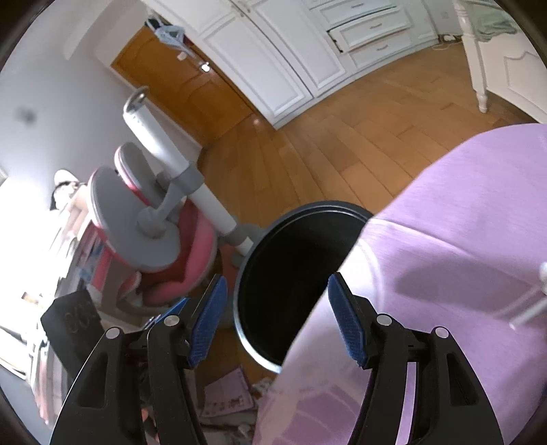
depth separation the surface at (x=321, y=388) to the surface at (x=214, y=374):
69.8 centimetres
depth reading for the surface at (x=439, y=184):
13.3 centimetres
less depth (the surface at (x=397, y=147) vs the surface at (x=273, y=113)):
the surface at (x=397, y=147)
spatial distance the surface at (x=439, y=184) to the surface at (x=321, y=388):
18.2 centimetres
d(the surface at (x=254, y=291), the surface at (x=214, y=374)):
76.1 centimetres
